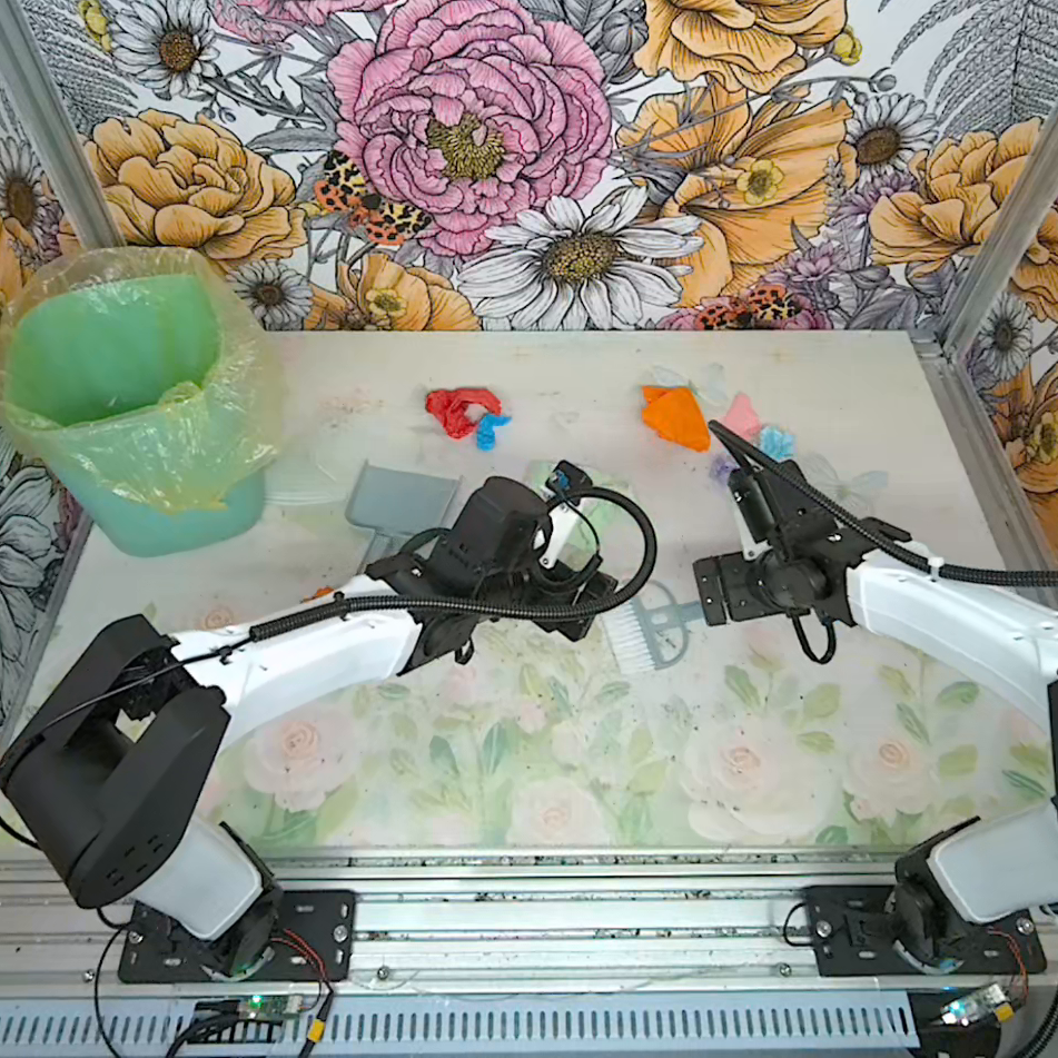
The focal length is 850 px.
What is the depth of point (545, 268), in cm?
117.7
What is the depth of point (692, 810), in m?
0.824
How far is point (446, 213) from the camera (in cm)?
110.5
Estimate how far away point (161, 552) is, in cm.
100.1
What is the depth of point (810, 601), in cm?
66.8
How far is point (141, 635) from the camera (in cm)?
47.7
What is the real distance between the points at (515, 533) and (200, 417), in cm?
34.5
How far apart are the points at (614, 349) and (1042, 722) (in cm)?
79.7
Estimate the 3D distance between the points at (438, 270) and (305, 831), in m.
0.708
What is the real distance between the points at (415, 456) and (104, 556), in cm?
38.3
